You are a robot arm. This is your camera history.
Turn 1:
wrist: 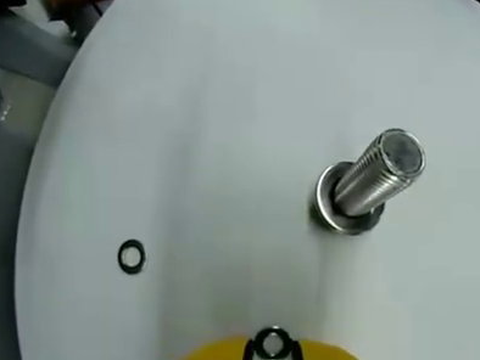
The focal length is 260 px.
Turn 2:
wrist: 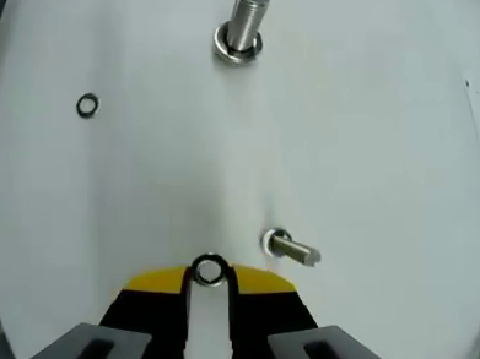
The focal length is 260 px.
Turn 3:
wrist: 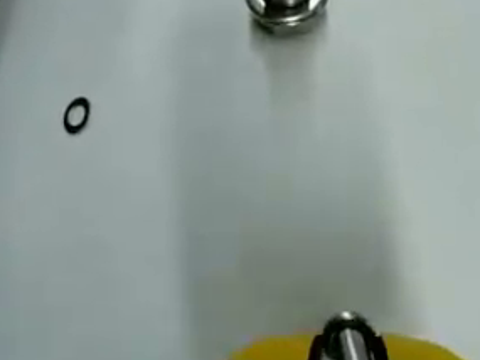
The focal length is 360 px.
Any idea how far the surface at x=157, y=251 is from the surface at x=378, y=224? It's about 9.0 cm.
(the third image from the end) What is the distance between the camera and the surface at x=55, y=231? The camera is 13.9 cm from the surface at x=55, y=231.
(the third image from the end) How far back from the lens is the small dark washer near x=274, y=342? The depth is 10.7 cm.
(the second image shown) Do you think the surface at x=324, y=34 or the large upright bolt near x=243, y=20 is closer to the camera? The closer one is the large upright bolt near x=243, y=20.
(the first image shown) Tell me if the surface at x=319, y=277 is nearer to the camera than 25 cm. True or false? true
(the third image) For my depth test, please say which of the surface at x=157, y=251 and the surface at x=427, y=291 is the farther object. The surface at x=157, y=251 is farther.
